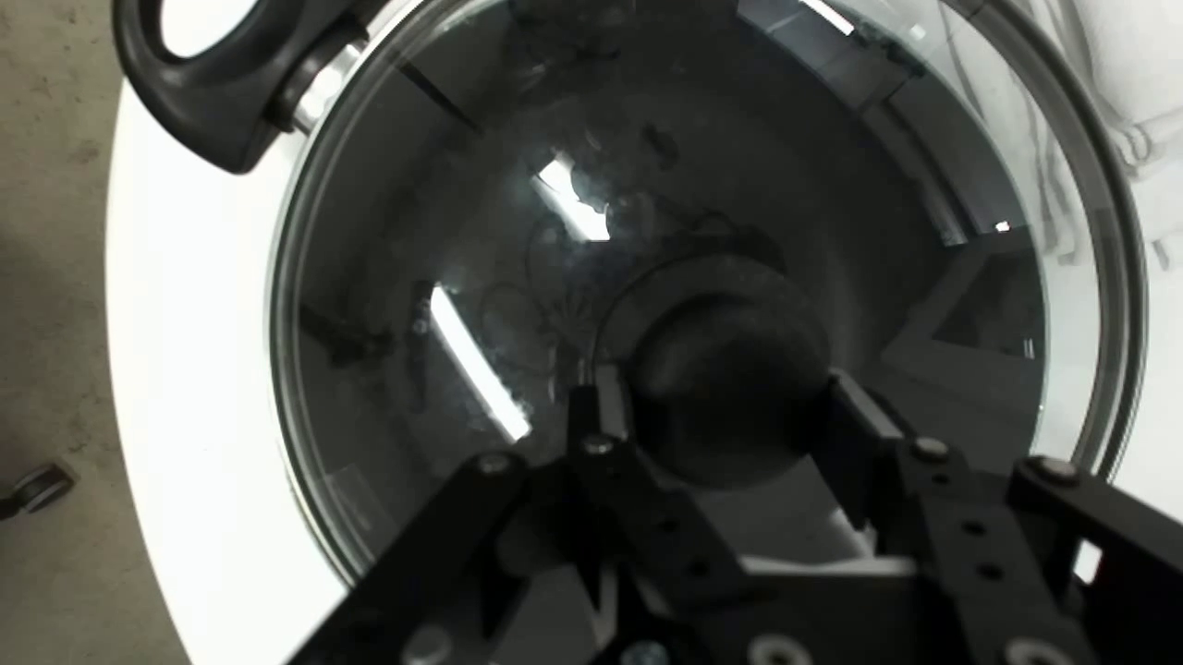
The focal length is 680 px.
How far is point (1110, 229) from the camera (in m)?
0.191
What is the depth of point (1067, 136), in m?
0.189
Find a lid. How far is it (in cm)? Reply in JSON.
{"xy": [499, 229], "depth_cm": 19.7}
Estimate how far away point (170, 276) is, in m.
0.306
